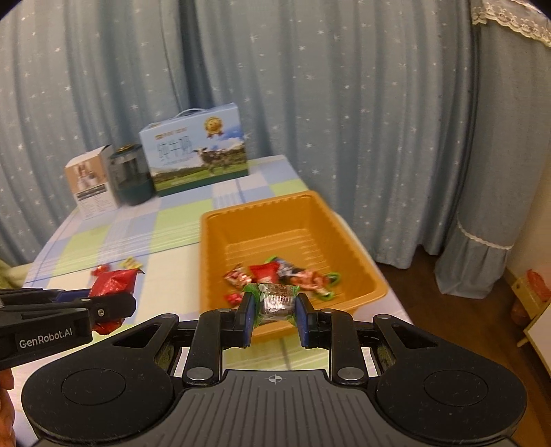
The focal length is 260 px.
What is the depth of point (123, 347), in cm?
6.1
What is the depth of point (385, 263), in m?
1.386
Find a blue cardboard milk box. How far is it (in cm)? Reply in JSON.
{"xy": [196, 149], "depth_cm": 64.7}
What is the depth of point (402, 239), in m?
1.240
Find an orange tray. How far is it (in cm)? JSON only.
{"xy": [297, 228], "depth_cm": 48.9}
